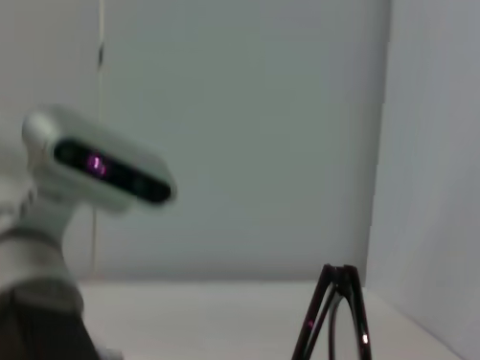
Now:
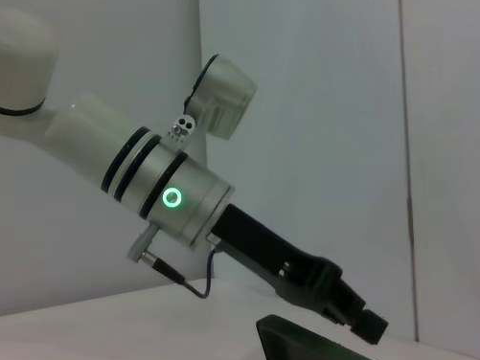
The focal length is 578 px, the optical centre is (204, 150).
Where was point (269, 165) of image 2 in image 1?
[456, 185]
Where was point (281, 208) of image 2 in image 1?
[462, 244]
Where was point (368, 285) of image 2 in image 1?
out of view
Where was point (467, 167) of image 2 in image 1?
out of view
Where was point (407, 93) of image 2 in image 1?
out of view
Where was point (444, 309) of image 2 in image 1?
out of view
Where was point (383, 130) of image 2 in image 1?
out of view
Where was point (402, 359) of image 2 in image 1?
out of view
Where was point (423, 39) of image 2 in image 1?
out of view
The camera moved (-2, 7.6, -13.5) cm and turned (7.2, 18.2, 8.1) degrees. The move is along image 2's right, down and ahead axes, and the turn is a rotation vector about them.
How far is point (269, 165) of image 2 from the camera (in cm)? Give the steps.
Same point in image 1: (456, 185)
Lens distortion: small
With the camera's turn undone = (456, 185) rotated by (-7.2, -18.2, -8.1) degrees = (267, 232)
Disparity in y = 232 - 165 = 67 px
Pixels from centre = 232 - 150 = 82 px
Depth = (focal length · move down - pixels from centre · move ahead) / disparity = (578 · 7.6 - 82 · (-13.5)) / 67 = (4392.8 - (-1107)) / 67 = 5499.8 / 67 = 82.1 cm
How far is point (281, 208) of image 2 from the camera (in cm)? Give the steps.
Same point in image 1: (462, 244)
Lens distortion: small
With the camera's turn undone = (462, 244) rotated by (-7.2, -18.2, -8.1) degrees = (282, 286)
Disparity in y = 286 - 208 = 78 px
Pixels from centre = 286 - 150 = 136 px
Depth = (focal length · move down - pixels from centre · move ahead) / disparity = (578 · 7.6 - 136 · (-13.5)) / 78 = (4392.8 - (-1836)) / 78 = 6228.8 / 78 = 79.9 cm
